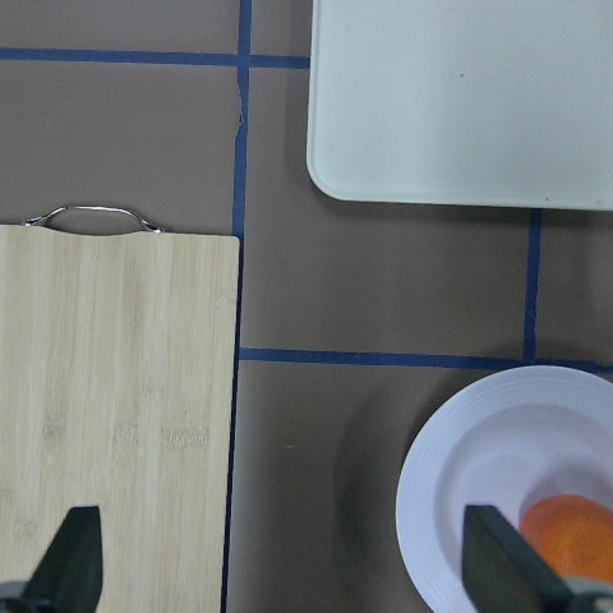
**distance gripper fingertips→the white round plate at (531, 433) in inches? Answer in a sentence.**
Measured at the fingertips, my distance to the white round plate is 15.2 inches.

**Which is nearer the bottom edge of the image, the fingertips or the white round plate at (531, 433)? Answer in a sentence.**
The fingertips are closer to the bottom edge than the white round plate at (531, 433).

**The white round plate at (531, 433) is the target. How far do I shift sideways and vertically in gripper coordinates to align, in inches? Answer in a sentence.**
To line the gripper up with the white round plate at (531, 433) in its own frame, it should move 8.9 inches to the right and 2.9 inches down.

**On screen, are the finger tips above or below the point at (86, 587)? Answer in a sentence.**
The finger tips appear above the point at (86, 587) in the picture.

